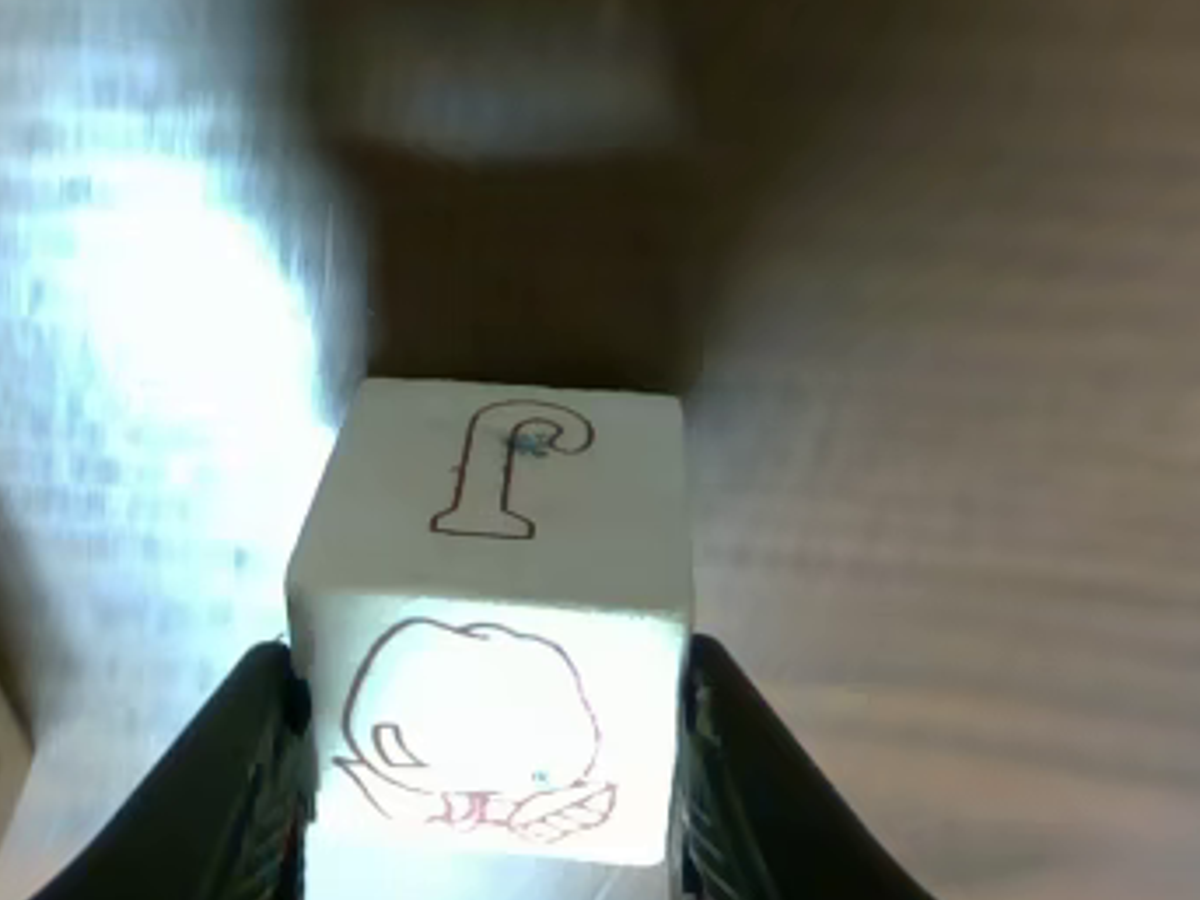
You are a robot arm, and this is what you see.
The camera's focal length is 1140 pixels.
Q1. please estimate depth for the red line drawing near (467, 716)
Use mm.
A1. The red line drawing near (467, 716) is at a depth of 85 mm.

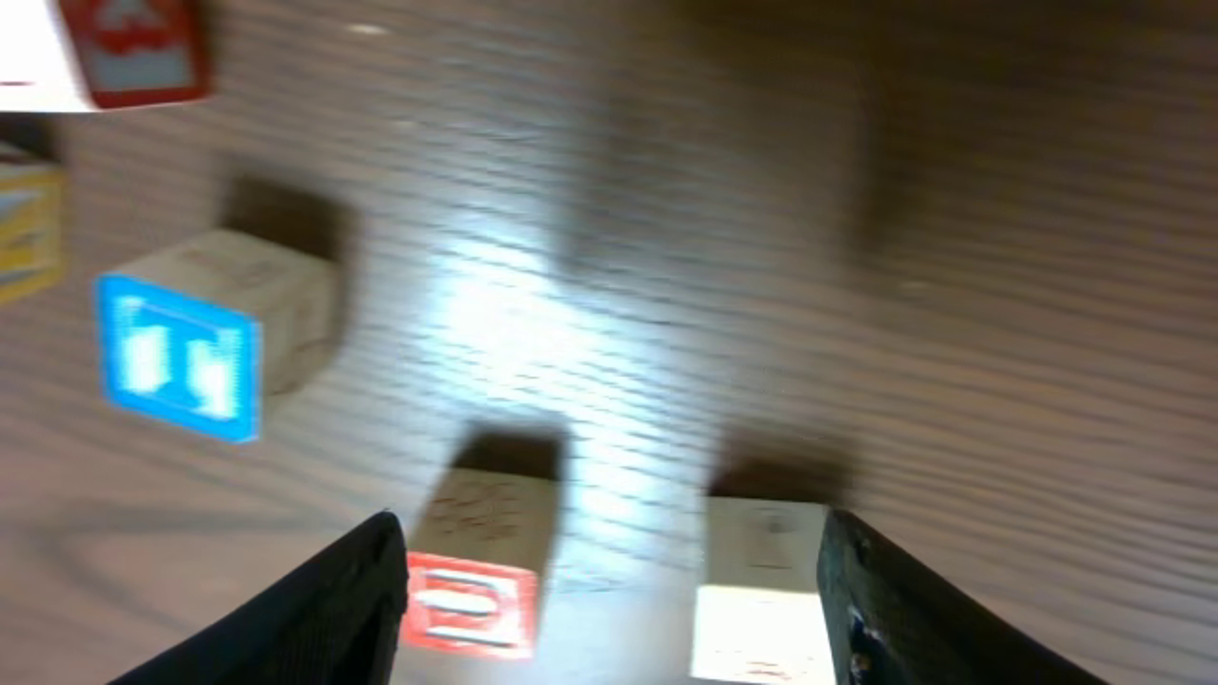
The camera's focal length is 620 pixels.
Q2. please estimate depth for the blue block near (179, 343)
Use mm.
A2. The blue block near (179, 343) is at a depth of 113 mm.

